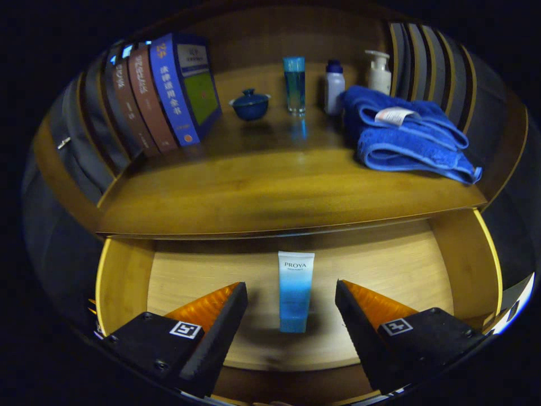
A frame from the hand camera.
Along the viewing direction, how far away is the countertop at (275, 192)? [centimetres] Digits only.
16.8

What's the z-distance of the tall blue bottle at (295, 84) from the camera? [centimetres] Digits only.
24.7

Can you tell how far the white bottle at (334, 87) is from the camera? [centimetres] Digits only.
23.9

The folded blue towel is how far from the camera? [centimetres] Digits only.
13.5

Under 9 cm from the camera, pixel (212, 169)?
No.

